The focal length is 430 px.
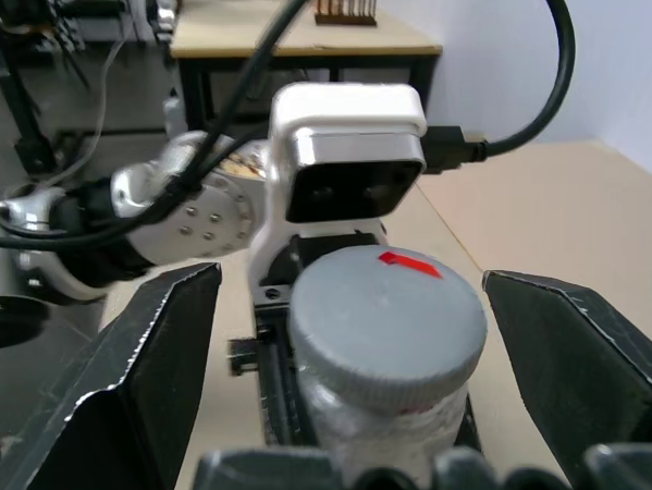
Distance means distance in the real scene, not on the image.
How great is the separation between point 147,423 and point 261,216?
0.560ft

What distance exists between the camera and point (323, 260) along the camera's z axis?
119mm

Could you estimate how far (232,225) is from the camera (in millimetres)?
224

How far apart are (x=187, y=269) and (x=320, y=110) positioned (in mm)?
62

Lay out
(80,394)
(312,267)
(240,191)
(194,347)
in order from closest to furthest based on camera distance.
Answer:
(80,394) < (194,347) < (312,267) < (240,191)

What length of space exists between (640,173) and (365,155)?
744 mm

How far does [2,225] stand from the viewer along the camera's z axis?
220 millimetres

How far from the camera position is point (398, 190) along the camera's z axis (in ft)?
0.477

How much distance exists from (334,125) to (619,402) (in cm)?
9.4

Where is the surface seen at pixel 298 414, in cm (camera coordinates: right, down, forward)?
(-0.7, 4.5, 11.4)

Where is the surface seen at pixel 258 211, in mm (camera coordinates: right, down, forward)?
(-35, -17, 226)

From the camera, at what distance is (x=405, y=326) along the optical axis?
0.097 meters

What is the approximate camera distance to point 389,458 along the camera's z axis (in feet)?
0.326

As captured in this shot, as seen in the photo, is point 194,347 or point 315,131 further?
point 315,131

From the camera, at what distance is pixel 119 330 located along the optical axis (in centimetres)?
6.7

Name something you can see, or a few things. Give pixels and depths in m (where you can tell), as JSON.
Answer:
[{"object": "lid", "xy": [388, 313], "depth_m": 0.100}, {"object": "dark-framed table", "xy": [302, 39]}]

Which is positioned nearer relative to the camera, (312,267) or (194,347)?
(194,347)

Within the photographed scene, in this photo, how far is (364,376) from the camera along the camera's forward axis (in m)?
0.087
